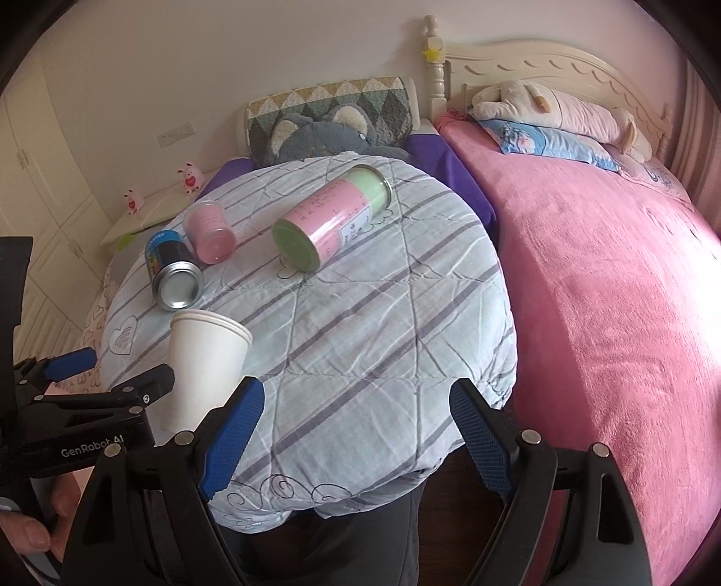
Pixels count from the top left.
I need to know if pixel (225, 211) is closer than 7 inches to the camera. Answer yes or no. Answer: no
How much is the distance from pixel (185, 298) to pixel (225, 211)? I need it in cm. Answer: 20.2 centimetres
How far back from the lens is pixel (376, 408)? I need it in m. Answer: 0.191 metres
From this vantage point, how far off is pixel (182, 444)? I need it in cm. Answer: 6.7 centimetres
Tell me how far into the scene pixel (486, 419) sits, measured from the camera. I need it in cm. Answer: 8.1 centimetres
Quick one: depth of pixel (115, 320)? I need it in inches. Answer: 11.6 inches
